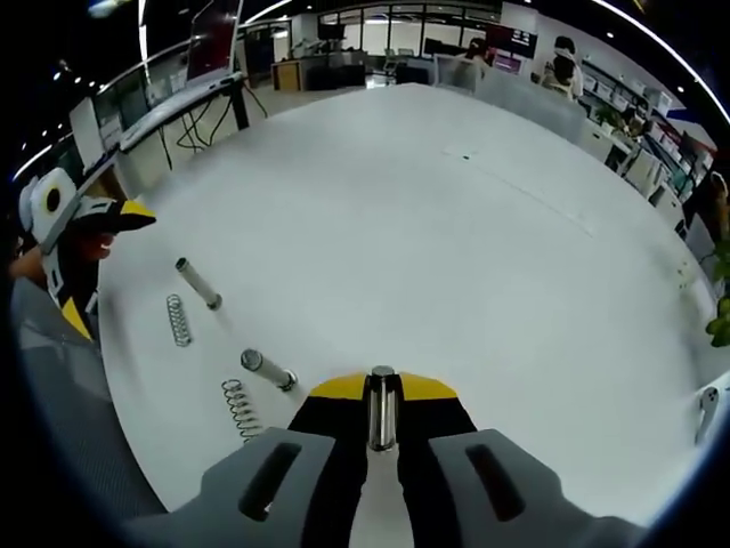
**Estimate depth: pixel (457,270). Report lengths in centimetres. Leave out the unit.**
21.3

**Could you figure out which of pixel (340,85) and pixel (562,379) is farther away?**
pixel (340,85)

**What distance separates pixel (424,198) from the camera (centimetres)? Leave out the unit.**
27.8

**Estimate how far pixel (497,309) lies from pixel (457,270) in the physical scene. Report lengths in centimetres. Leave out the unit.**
5.2

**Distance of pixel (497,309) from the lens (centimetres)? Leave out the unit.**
18.7

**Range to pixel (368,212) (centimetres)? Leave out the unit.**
25.8

